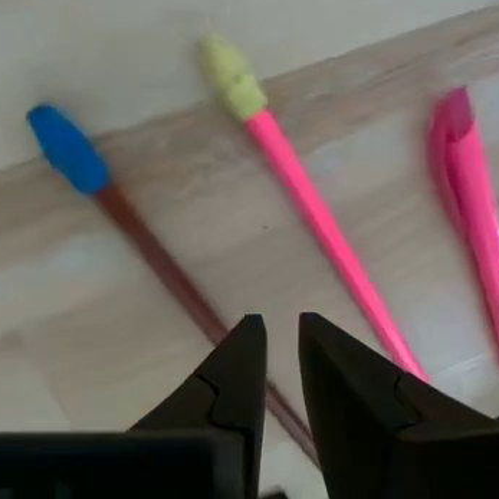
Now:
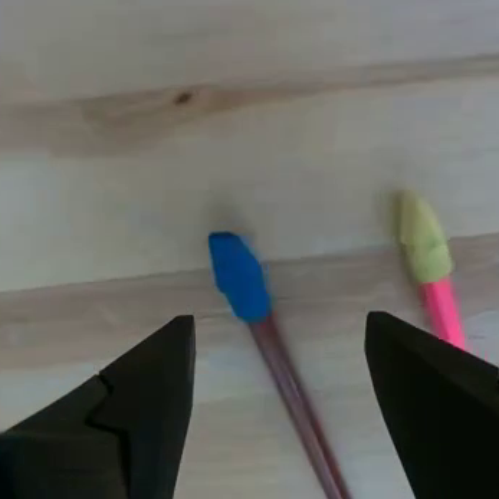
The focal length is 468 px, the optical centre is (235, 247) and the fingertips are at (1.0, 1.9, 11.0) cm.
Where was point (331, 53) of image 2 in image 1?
out of view
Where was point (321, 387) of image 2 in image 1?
[195, 258]
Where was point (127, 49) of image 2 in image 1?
out of view
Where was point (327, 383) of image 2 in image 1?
[198, 251]
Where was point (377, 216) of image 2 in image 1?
[186, 67]
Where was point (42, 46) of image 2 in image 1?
out of view
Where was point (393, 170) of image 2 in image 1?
[189, 21]
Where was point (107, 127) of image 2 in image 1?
out of view
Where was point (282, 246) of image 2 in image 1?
[111, 114]
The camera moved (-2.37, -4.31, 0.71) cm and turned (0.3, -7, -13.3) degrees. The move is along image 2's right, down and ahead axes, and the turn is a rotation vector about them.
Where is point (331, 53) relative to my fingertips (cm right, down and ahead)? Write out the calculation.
In image 1: out of view, so can't triangulate
Depth ≈ 11.3 cm
Right of the camera = (x − centre x) × depth ÷ focal length = (331 − 235) × 11.3 ÷ 468 = 2.3 cm
Down from the camera = (y − centre y) × depth ÷ focal length = (53 − 247) × 11.3 ÷ 468 = -4.7 cm
From the fingertips = (right, down, depth) − fingertips = (2.3, -4.7, 11.3) − (1.0, 1.9, 11.0) = (1.3, -6.6, 0.3) cm
Would the fingertips close on that exact spot? no
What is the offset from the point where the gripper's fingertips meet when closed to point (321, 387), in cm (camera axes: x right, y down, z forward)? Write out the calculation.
In image 1: (195, 258)
Lens distortion: small
Without the rotation = (195, 258) rotated by (-0.3, 7, 13.3) degrees = (250, 258)
Parallax in y = 258 − 387 = -129 px
Pixels from centre = 258 − 247 = 11 px
Depth = (focal length × move down − pixels from centre × move ahead) ÷ parallax = (468 × (-4.31) − 11 × 0.71) ÷ (-129) = (-2017.08 − 7.81) ÷ (-129) = -2024.89 ÷ (-129) = 15.7 cm
Right of the camera = (x − centre x) × depth ÷ focal length = (321 − 235) × 15.7 ÷ 468 = 2.9 cm
Down from the camera = (y − centre y) × depth ÷ focal length = (387 − 247) × 15.7 ÷ 468 = 4.7 cm
From the fingertips = (right, down, depth) − fingertips = (2.9, 4.7, 15.7) − (1.0, 1.9, 11.0) = (1.9, 2.8, 4.7) cm
Would the fingertips close on that exact spot? no
